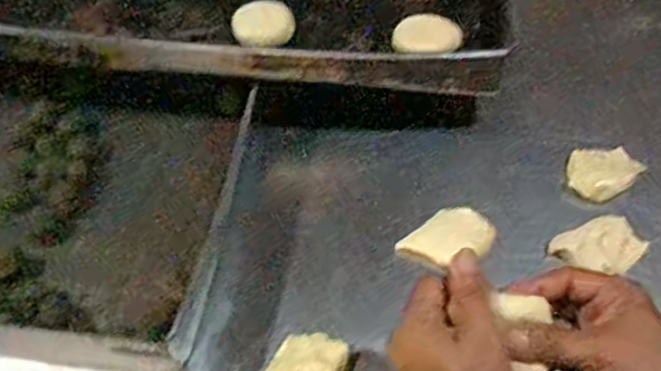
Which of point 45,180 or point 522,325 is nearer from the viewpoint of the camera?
point 522,325

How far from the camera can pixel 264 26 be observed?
0.649m

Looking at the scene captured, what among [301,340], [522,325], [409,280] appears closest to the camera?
[522,325]

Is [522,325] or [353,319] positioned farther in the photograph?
[353,319]

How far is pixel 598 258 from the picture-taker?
1.884 feet

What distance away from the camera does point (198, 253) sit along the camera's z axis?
0.595 metres

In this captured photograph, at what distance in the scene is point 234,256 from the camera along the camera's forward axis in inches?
23.39

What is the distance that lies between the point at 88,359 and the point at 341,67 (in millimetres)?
366

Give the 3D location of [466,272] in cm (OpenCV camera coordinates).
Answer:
(8.5, 5.5, 38.7)

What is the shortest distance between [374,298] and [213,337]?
0.506 feet

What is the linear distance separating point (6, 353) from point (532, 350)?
0.446 meters

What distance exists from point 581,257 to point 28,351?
0.509 m

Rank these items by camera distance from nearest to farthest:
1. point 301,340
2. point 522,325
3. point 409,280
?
1. point 522,325
2. point 301,340
3. point 409,280

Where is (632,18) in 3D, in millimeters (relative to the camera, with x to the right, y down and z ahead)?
(299, -165, 613)

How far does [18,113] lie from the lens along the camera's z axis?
2.213 feet

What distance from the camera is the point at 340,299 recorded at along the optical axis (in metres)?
0.586

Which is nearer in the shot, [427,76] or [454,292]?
[454,292]

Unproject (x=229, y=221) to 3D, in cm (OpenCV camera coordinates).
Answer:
(-9.9, 3.5, 61.0)

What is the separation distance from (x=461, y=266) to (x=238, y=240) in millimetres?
272

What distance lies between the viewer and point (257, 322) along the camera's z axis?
1.861ft

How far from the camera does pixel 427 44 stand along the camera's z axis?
668mm

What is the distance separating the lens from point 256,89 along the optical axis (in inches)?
25.99

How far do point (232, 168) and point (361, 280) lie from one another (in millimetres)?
177
